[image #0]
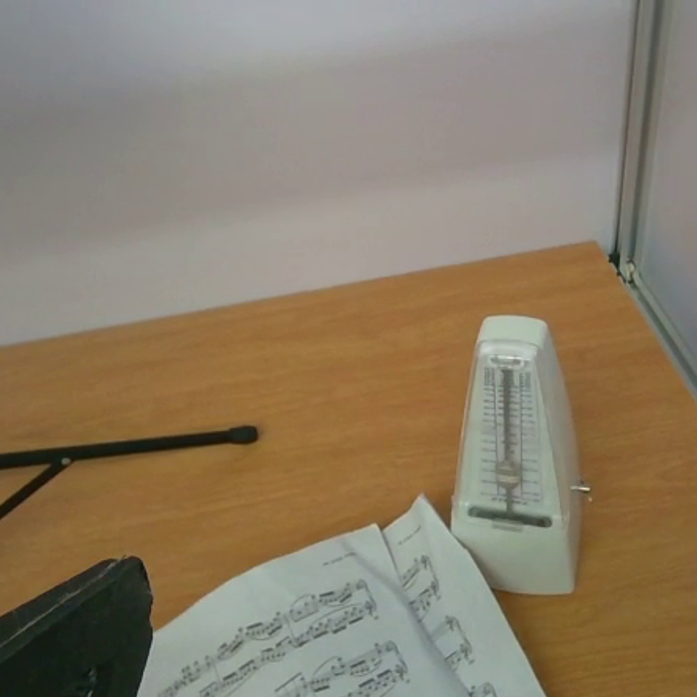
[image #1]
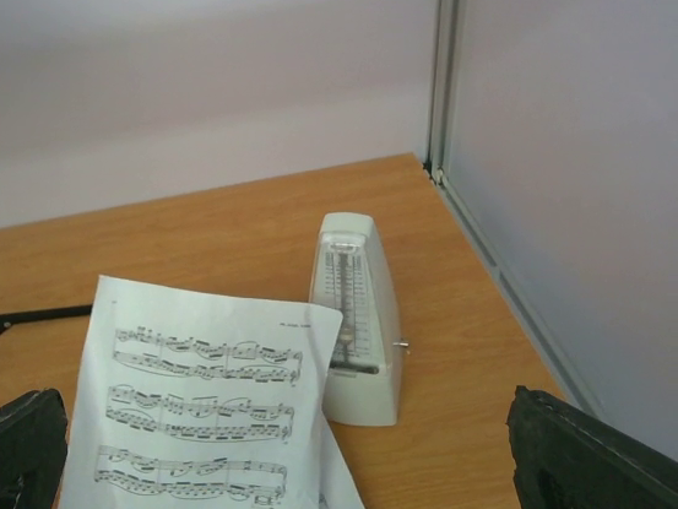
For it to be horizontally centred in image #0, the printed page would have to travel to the left.
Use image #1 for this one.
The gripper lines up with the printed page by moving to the left.
